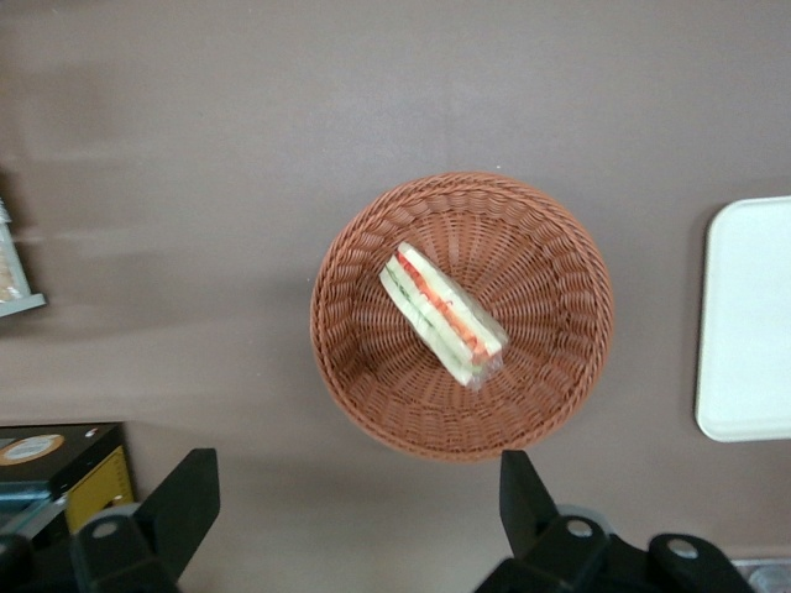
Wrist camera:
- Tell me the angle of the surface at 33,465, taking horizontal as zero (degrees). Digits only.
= 89
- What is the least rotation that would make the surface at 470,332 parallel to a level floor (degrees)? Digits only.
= 42
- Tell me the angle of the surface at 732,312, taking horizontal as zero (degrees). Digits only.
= 0
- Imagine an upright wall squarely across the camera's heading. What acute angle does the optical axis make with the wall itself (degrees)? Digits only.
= 13
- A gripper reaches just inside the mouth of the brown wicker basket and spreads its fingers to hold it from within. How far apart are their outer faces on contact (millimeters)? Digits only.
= 272
